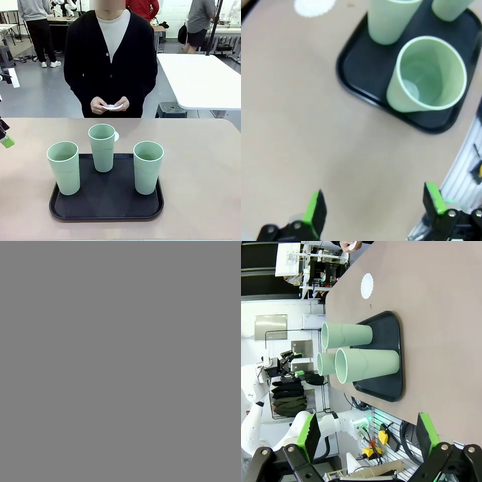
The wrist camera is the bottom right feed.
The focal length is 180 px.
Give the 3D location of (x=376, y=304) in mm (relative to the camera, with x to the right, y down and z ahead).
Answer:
(49, -188, 577)

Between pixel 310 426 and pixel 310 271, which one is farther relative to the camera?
pixel 310 271

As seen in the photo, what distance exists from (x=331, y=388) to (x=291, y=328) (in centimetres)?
167.5

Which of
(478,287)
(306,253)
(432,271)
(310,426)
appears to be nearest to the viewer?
(310,426)

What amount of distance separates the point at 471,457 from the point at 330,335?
492mm

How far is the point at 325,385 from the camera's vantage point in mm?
4244

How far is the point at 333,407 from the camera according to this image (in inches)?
160.76

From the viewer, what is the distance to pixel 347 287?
31.11 inches

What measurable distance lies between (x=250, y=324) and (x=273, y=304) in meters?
0.706

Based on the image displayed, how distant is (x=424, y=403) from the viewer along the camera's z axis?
40.9cm

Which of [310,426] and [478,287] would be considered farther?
[478,287]

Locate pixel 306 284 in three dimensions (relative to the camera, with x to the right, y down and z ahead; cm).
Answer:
(-94.0, -132.7, 285.1)

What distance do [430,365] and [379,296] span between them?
0.290 metres

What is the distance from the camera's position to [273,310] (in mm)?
3763

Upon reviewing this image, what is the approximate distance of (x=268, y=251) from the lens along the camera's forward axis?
364.7 cm

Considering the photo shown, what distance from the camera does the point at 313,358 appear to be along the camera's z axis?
420.8 centimetres

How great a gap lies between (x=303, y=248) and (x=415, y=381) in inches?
133.62

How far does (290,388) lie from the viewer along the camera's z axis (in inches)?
145.27

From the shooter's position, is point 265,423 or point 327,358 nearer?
point 327,358

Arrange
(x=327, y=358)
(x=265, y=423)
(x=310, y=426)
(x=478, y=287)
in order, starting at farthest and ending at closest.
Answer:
(x=265, y=423)
(x=327, y=358)
(x=478, y=287)
(x=310, y=426)

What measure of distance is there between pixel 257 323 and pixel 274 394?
5.432ft

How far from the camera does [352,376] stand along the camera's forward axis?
0.417 meters

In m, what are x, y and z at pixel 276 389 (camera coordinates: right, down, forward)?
(-1.836, 0.591, 3.584)
